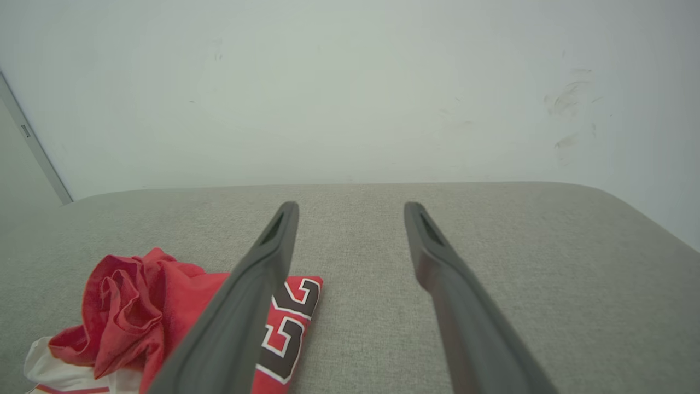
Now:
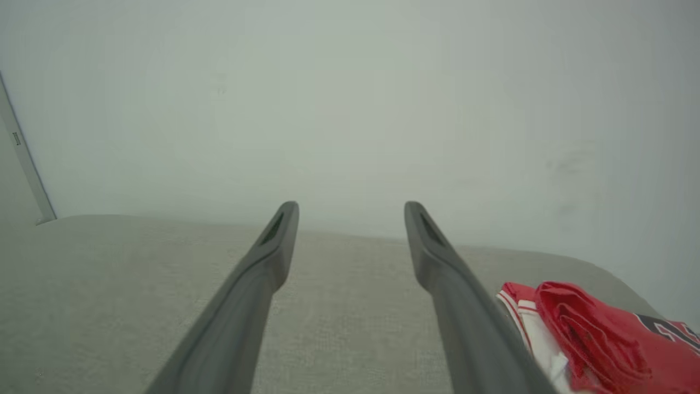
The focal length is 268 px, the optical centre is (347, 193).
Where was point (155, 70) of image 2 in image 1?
[150, 45]
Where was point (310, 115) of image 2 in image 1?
[309, 72]
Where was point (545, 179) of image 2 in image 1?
[543, 113]
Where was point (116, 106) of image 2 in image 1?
[117, 86]
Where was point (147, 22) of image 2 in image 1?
out of view
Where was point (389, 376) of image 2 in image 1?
[406, 277]
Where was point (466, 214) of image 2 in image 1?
[468, 156]
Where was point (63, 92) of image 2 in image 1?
[64, 78]
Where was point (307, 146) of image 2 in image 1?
[308, 105]
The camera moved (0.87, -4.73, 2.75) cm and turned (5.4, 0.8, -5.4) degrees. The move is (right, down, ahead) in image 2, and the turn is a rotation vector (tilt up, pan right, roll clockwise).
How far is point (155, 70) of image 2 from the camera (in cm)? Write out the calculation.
Match in image 1: (150, 45)
Lens distortion: small
With the camera's turn undone = (150, 45) rotated by (-5.4, -0.8, 5.4) degrees = (167, 58)
Shift in x = 167 − 155 = 12 px
Pixels from centre = 167 − 347 = -180 px
Depth = (focal length × move right − pixels from centre × move ahead) ÷ shift = (268 × 0.87 − (-180) × 2.75) ÷ 12 = (233.16 − (-495)) ÷ 12 = 728.16 ÷ 12 = 60.7 cm
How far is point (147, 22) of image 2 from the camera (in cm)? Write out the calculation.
Match in image 1: out of view, so can't triangulate
Depth by eye ≈ 57.9 cm
